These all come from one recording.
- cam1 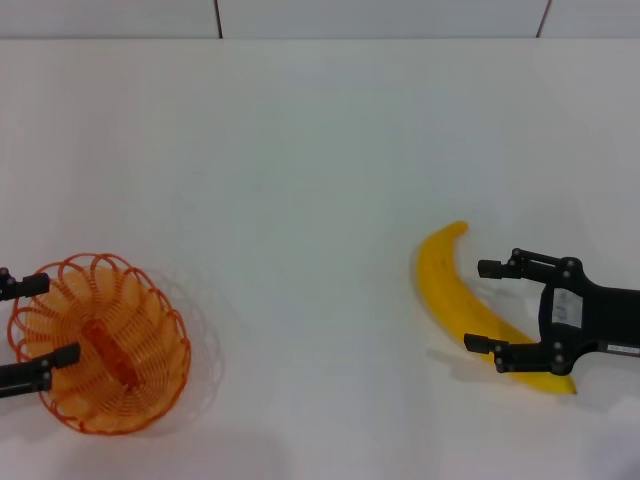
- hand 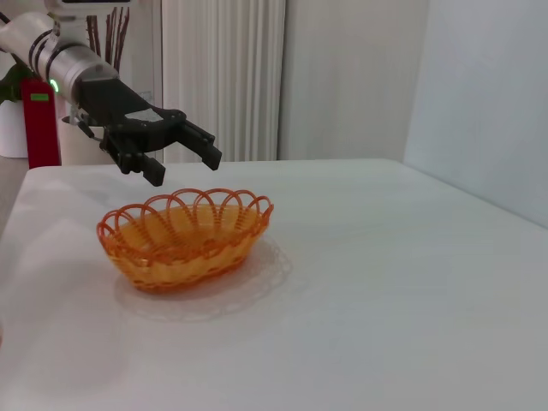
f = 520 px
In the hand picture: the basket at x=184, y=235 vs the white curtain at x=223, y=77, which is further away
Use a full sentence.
Of the two, the basket at x=184, y=235 and the white curtain at x=223, y=77, the farther is the white curtain.

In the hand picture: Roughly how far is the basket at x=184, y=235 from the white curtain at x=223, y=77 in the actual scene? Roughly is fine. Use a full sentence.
distance from the basket at x=184, y=235 to the white curtain at x=223, y=77 is roughly 130 centimeters

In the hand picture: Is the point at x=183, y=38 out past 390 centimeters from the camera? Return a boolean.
False

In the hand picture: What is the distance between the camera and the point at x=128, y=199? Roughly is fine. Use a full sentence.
The z-distance from the camera to the point at x=128, y=199 is 64 centimeters.

